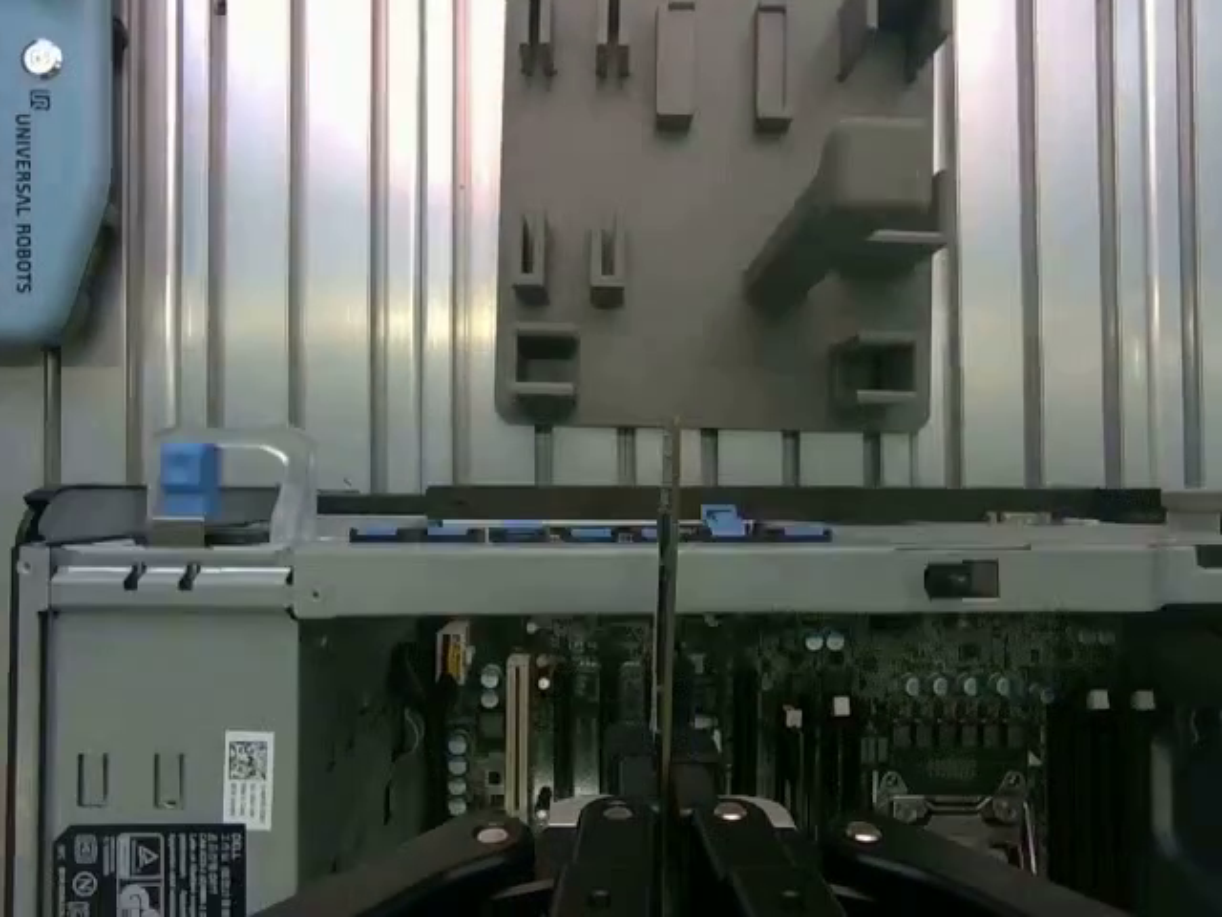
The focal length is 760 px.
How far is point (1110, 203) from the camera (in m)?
0.37
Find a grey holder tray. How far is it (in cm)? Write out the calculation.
Location: (722, 190)
Edges: (502, 207), (936, 217)
Size in the image = √((936 - 502)² + (217 - 207)²) = 434 px
Real size ≈ 19.7 cm
Distance = focal length × real size / size in the image = 760 × 19.7 / 434 = 34.5 cm
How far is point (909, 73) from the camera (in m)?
0.36
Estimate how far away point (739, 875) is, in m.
0.10
